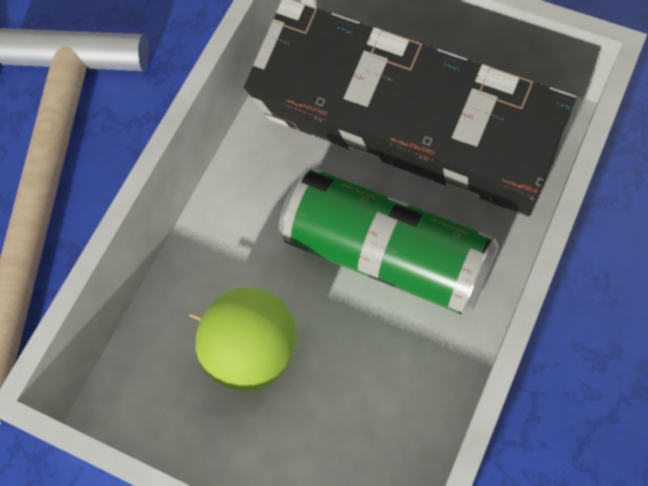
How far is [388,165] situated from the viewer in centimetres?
59.9

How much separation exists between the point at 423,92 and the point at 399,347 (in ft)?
0.536

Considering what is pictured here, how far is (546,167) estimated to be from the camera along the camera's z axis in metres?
0.509

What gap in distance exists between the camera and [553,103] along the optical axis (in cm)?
51.4

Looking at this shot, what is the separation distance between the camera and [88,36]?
63.2cm

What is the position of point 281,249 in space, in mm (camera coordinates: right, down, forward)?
(-29, 4, 581)

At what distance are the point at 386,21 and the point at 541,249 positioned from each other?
0.234 m

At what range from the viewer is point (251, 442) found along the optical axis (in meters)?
0.533

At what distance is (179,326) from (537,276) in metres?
0.235

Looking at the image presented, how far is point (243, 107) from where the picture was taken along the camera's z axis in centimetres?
62.6

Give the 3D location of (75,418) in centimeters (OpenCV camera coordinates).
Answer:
(-15.9, 11.2, 54.7)

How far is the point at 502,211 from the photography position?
0.579 meters

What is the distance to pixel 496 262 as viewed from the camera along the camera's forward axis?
1.856 feet

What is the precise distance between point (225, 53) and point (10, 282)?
20.7 cm

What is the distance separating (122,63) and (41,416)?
27.8 centimetres

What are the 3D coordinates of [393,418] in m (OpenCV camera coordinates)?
(0.044, 0.110, 0.532)

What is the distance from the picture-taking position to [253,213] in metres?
0.593

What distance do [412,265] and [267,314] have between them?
9.3cm
